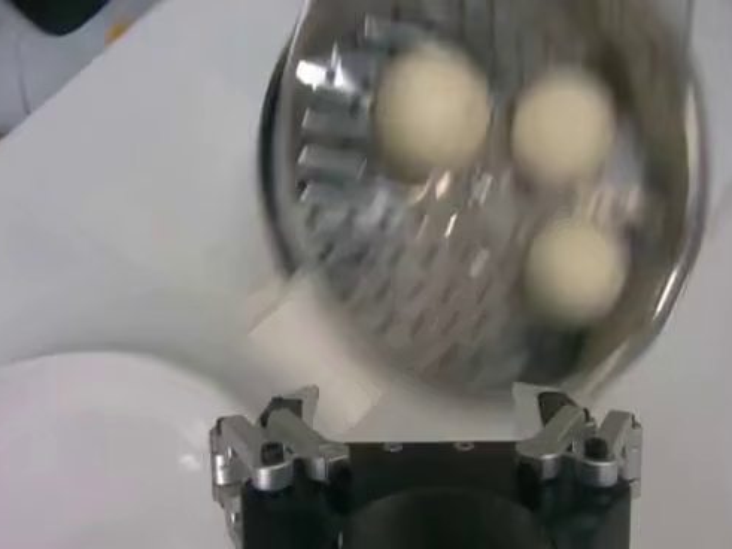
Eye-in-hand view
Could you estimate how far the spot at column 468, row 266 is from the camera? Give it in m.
Roughly 0.345 meters from the viewpoint.
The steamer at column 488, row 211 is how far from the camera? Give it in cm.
Roughly 34.9 centimeters from the viewpoint.
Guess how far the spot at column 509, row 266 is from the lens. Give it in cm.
35.5 centimeters or so.
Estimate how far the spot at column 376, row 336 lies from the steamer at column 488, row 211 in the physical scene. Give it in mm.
My estimate is 120 millimeters.
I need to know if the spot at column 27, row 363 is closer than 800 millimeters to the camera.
yes
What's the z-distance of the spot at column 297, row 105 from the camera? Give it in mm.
Close to 304 millimeters.
